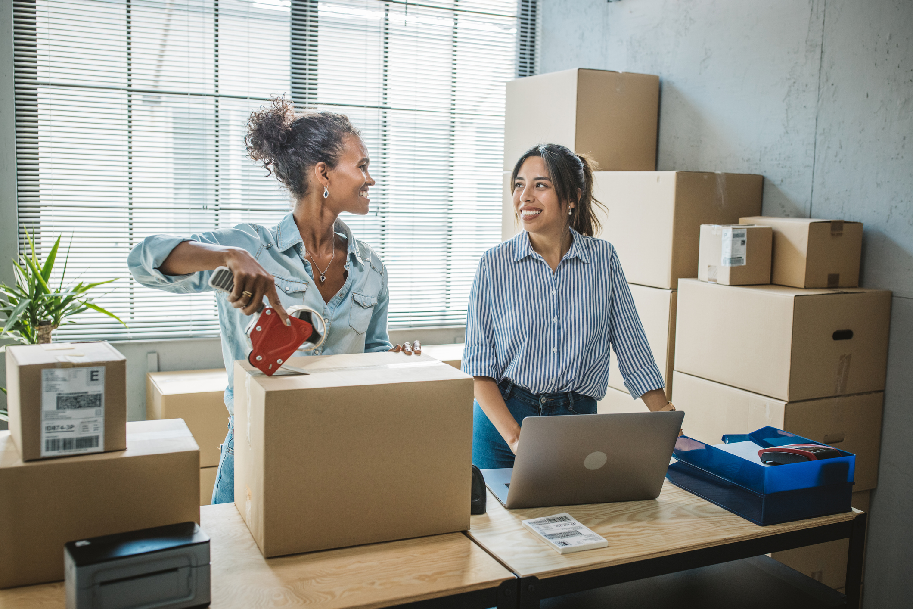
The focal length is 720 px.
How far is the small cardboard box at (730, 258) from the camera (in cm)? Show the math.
Edges: (698, 254), (771, 254)
Real size ≈ 25.7 cm
Size in the image = 771 − 698 = 73 px
Depth = focal length × real size ÷ size in the image = 720 × 25.7 ÷ 73 = 253.5 cm
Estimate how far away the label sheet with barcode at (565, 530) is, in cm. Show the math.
Edges: (522, 522), (608, 545)
Real size ≈ 17.0 cm
Size in the image = √((608 − 522)² + (545 − 522)²) = 89 px
Depth = focal length × real size ÷ size in the image = 720 × 17.0 ÷ 89 = 137.5 cm
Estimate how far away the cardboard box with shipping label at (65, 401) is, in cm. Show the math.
Edges: (7, 401), (125, 401)
Real size ≈ 18.6 cm
Size in the image = 125 − 7 = 118 px
Depth = focal length × real size ÷ size in the image = 720 × 18.6 ÷ 118 = 113.5 cm
